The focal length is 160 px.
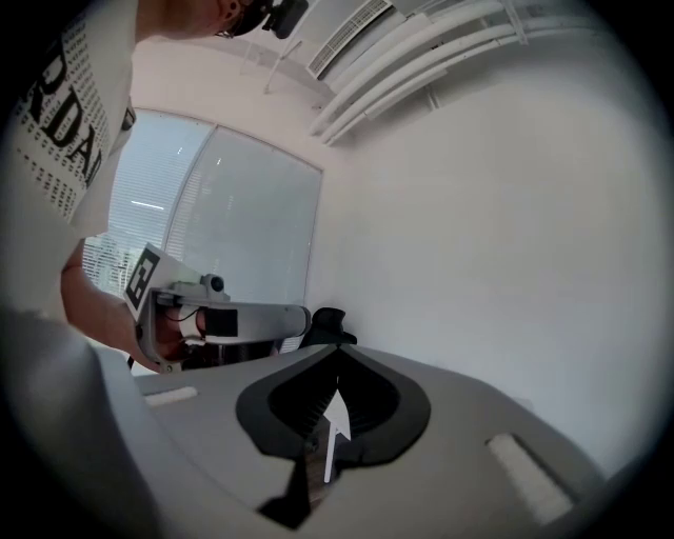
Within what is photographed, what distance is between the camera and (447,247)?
0.816 m

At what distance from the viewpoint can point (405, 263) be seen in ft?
3.370

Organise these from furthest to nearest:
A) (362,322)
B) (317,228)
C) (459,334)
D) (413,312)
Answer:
1. (317,228)
2. (362,322)
3. (413,312)
4. (459,334)

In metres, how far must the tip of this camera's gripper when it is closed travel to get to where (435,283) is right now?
0.942

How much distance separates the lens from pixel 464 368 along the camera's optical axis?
61.4 centimetres

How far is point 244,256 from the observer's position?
1.108 meters

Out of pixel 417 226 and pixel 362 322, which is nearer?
pixel 417 226

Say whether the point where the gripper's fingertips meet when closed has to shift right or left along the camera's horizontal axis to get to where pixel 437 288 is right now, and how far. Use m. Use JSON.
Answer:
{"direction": "right", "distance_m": 0.585}

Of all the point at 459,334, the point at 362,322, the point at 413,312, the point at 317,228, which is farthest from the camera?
the point at 317,228

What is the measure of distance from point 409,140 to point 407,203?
63.2cm

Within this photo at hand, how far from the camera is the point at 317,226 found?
1500 mm

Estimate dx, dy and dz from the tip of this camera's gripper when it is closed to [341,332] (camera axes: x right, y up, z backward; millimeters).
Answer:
(34, -404, -974)

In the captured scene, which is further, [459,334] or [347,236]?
[347,236]

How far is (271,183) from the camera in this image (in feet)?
4.014

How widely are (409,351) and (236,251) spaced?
1.391 m

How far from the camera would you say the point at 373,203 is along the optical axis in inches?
53.18

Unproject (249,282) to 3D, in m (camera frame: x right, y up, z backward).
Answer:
(-0.682, -0.114, -1.125)

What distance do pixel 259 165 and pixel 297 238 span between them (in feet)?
2.397

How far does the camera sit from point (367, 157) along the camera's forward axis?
4.937 ft

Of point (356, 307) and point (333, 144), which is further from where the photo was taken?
point (333, 144)

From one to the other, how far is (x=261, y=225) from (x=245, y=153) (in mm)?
675

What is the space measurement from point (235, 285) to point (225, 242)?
0.328 metres

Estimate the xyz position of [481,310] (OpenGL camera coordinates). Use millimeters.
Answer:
(716, -211, -619)

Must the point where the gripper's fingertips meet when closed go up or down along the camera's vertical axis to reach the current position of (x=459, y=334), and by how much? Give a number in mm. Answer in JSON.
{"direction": "down", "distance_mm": 299}

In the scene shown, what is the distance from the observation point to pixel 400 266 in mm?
1058

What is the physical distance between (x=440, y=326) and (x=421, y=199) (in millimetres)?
832

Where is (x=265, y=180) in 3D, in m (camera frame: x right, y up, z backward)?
(-0.616, 0.748, -1.193)
